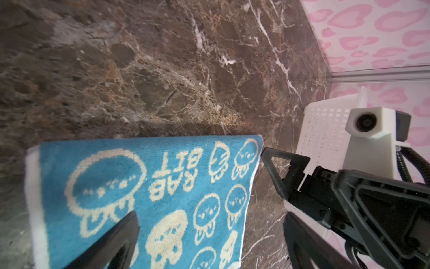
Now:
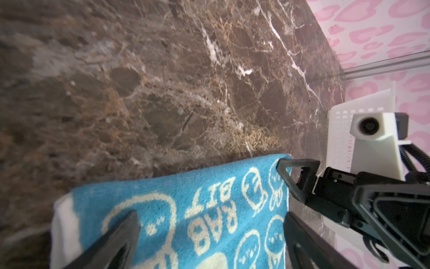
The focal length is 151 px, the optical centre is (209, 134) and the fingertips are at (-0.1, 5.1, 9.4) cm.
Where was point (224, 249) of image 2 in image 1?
[184, 207]
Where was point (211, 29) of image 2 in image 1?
[200, 20]
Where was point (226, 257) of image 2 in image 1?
[186, 213]
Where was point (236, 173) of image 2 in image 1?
[207, 146]
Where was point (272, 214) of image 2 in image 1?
[234, 183]
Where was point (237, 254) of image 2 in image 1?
[196, 211]
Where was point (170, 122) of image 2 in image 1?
[157, 94]
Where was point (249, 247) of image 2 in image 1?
[208, 206]
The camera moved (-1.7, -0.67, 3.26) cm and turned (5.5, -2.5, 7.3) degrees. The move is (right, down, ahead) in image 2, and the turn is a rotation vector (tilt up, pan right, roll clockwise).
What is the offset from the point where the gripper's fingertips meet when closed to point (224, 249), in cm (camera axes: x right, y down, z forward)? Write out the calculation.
Same point in image 1: (184, 207)
Lens distortion: small, but non-square pixels can throw off triangulation
Depth ≈ 14.3 cm
Right of the camera ≈ 1.4 cm
Down from the camera ≈ 10.2 cm
From the fingertips = (right, down, depth) - fingertips = (1.4, 10.2, 14.3) - (-0.1, 5.1, 9.4) = (1.5, 5.1, 4.9) cm
Is that point where the fingertips would close? no
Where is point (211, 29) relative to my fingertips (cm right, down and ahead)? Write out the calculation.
Same point in image 1: (200, 20)
Lens distortion: small, but non-square pixels can throw off triangulation
Depth ≈ 13.4 cm
Right of the camera ≈ 0.3 cm
Down from the camera ≈ -8.7 cm
From the fingertips = (right, down, depth) - fingertips = (0.3, -8.7, 13.4) - (-0.1, 5.1, 9.4) = (0.4, -13.8, 4.0) cm
Is that point where the fingertips would close? no
